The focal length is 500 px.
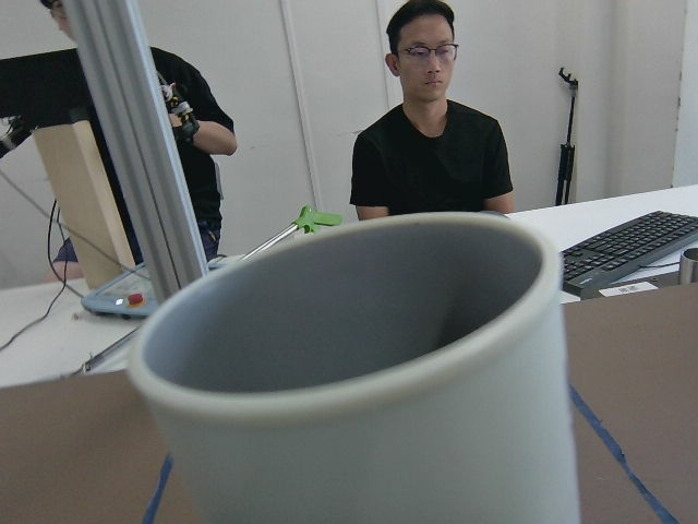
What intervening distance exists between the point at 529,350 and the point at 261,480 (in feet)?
0.145

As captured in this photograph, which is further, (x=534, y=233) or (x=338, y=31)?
(x=338, y=31)

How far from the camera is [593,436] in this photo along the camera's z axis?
1.455 feet

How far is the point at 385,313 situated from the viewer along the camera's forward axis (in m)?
0.130

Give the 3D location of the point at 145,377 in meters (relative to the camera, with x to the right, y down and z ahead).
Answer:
(-0.035, 0.020, 0.087)

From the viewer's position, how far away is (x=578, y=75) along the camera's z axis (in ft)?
7.339

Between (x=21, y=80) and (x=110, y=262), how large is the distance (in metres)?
0.429

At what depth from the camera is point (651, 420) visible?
0.451 metres

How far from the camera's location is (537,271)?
0.098 meters

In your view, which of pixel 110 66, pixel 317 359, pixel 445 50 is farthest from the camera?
pixel 445 50

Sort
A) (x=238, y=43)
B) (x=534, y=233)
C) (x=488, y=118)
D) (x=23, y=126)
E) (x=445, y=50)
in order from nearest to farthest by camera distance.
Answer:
(x=534, y=233)
(x=23, y=126)
(x=445, y=50)
(x=488, y=118)
(x=238, y=43)

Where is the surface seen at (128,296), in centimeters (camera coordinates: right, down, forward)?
(-47.2, 7.7, 107.1)

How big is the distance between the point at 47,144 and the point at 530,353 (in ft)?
4.186

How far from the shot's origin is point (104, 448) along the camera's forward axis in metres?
0.518

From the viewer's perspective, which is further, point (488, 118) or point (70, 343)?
point (488, 118)

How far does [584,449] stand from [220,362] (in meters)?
0.412

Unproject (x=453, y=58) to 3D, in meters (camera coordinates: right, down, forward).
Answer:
(0.273, -0.535, 1.338)

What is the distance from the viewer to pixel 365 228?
0.425ft

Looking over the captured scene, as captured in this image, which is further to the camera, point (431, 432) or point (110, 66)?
point (110, 66)

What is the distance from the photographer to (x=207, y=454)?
0.244 ft

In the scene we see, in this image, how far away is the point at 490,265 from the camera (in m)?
0.113

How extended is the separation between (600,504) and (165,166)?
1.645 feet

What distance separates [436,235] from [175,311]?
0.065 metres
